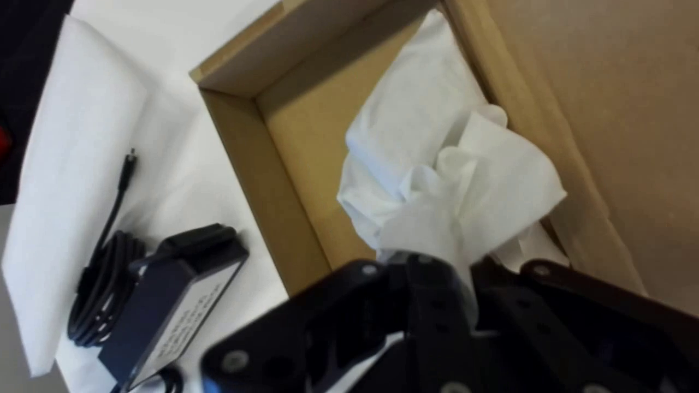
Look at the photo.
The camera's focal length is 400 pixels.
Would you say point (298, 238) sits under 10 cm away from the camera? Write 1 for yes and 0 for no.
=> 0
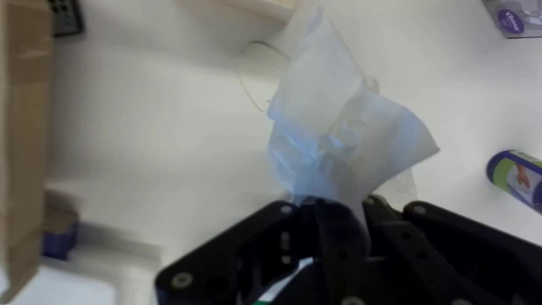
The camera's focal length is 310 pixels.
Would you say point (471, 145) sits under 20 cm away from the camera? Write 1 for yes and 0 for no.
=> 0
